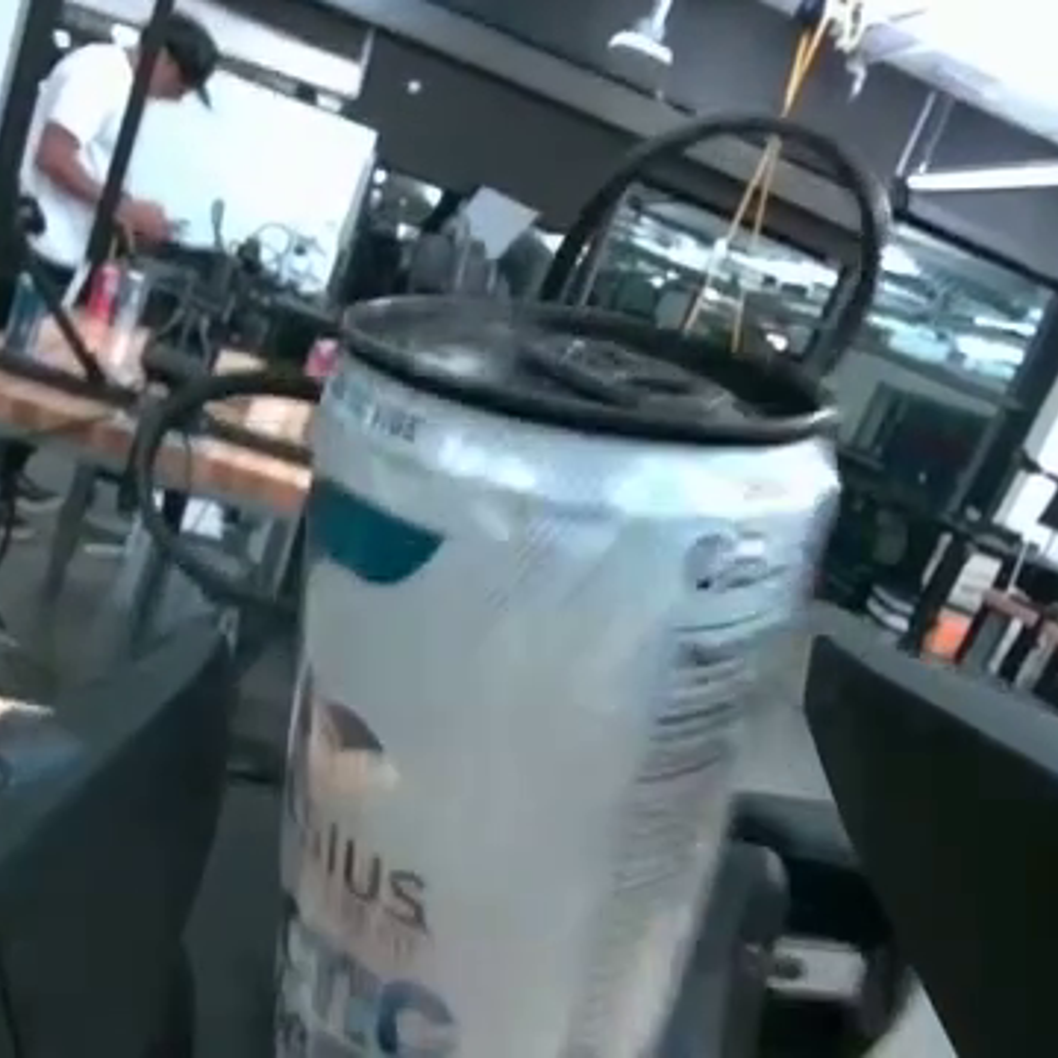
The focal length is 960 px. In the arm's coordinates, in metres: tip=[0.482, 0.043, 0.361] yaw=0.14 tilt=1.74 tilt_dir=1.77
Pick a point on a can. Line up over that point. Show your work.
Can: at (548, 677)
Going straight down, the gripper lands at: (444, 943)
Error right in the image ≈ -0.002 m
Error up in the image ≈ -0.010 m (as if seen from straight overhead; perspective puts the point's pixel above the landing spot)
Image right, in the arm's axes = (cos(yaw), sin(yaw)) = (cos(0.14), sin(0.14)) = (0.990, 0.140)
Image up, in the arm's axes = (-sin(yaw), cos(yaw)) = (-0.140, 0.990)
Move = error right × image right + error up × image up = -0.002 × (0.990, 0.140) + (-0.010) × (-0.140, 0.990) = (-0.001, -0.010) m
Goal = tip + move = (0.482, 0.043) + (-0.001, -0.010) = (0.481, 0.033) m
Length of the move = √((-0.001)² + (-0.010)²) = 0.010 m
Lined up before the move (within 0.02 m)? 0.010 < 0.02, so yes
